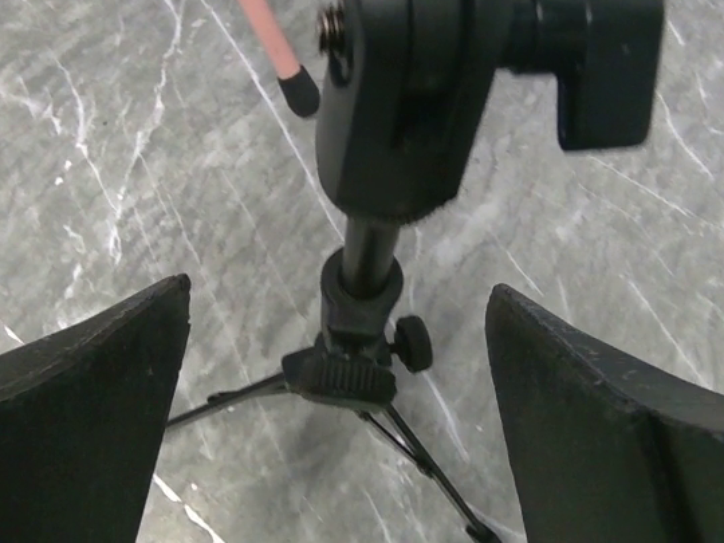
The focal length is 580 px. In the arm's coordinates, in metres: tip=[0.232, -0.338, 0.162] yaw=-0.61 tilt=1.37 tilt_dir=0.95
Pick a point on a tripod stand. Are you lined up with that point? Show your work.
Tripod stand: at (404, 74)
Where the gripper would land, going straight down: (336, 292)
Offset right in the picture ≈ 0.004 m
Offset up in the picture ≈ -0.011 m (as if seen from straight overhead; perspective puts the point's pixel above the landing spot)
Picture right, in the arm's axes = (cos(yaw), sin(yaw)) = (cos(-0.61), sin(-0.61)) = (0.820, -0.573)
Picture up, in the arm's axes = (-sin(yaw), cos(yaw)) = (0.573, 0.820)
Move = offset right × picture right + offset up × picture up = 0.004 × (0.820, -0.573) + (-0.011) × (0.573, 0.820) = (-0.003, -0.011) m
Target = tip + move = (0.232, -0.338) + (-0.003, -0.011) = (0.229, -0.349) m
Distance to move = √((-0.003)² + (-0.011)²) = 0.011 m
Lined up (within 0.02 m)? 0.011 < 0.02, so yes
